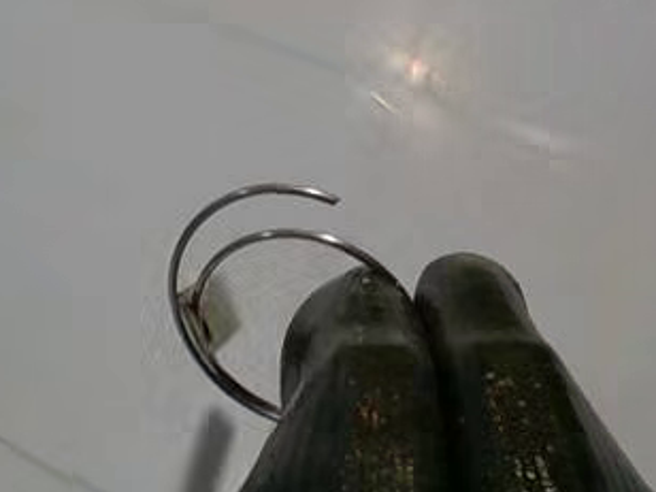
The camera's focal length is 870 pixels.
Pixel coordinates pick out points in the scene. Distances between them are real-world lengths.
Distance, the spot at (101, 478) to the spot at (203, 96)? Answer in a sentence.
As the crow flies, the spot at (101, 478) to the spot at (203, 96) is 95 mm.

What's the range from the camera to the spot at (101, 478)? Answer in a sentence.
Measured from the camera, the spot at (101, 478) is 134 mm away.

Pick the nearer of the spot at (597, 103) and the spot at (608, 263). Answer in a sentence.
Weighing the spot at (597, 103) against the spot at (608, 263) for camera distance, the nearer is the spot at (608, 263).

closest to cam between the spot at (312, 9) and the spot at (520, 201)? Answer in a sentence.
In the comparison between the spot at (312, 9) and the spot at (520, 201), the closer to the camera is the spot at (520, 201).

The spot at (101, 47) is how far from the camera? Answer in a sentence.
The spot at (101, 47) is at a depth of 207 mm.

